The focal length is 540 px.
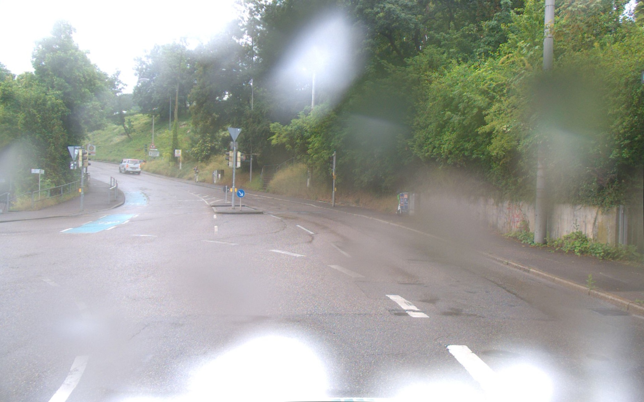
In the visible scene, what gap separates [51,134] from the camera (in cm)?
3340

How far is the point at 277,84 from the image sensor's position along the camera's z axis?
5724 centimetres

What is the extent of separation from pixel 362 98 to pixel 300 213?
6.54 m

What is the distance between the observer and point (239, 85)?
54392 mm

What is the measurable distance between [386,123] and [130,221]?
12.6 metres

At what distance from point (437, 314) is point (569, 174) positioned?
9.26 m

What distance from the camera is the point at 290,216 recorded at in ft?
84.8

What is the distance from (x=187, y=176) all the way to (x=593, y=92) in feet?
194

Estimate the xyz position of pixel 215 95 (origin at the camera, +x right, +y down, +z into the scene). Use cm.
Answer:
(-1095, -957, 5320)

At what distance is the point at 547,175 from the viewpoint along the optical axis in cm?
1522

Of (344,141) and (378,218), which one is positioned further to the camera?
(344,141)

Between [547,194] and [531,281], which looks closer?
[531,281]

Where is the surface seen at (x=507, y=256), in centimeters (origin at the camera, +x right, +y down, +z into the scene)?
(422, 132, 1271)

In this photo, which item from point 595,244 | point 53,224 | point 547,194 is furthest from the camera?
point 53,224

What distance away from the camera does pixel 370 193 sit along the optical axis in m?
34.3

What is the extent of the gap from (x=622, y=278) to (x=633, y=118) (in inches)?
126

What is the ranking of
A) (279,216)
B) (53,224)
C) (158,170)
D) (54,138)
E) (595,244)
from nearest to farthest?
(595,244) → (53,224) → (279,216) → (54,138) → (158,170)

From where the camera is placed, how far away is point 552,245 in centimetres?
1476

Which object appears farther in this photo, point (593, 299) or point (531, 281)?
point (531, 281)

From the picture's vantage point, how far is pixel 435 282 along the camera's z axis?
31.6ft

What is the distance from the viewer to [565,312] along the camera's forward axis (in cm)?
767

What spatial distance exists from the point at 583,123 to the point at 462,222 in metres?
10.1

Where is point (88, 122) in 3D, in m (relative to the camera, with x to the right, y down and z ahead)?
(-16.28, -4.88, 36.85)
